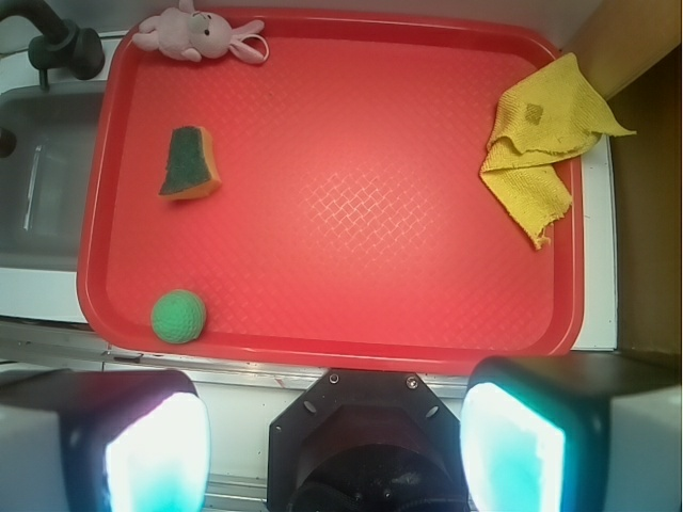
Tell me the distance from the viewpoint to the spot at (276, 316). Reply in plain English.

Approximately 29.0 cm.

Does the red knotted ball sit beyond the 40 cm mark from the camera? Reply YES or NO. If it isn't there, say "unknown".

unknown

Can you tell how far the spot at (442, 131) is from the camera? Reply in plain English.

Close to 30.1 cm.

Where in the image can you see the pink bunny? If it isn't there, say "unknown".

(197, 34)

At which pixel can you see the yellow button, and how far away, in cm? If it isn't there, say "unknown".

unknown

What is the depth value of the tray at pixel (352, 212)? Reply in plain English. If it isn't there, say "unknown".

Roughly 29.6 cm from the viewpoint.

